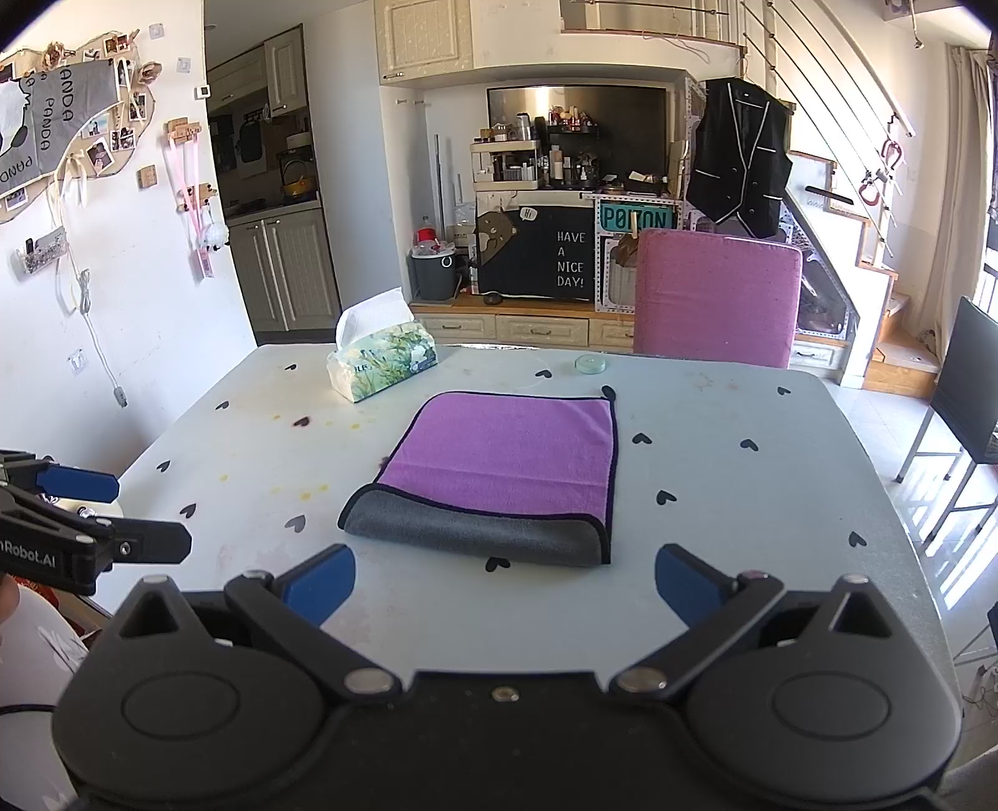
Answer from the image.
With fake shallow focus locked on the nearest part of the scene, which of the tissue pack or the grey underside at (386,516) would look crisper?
The grey underside

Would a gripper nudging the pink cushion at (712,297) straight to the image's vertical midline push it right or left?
Left

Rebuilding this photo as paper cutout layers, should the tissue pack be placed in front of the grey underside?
No

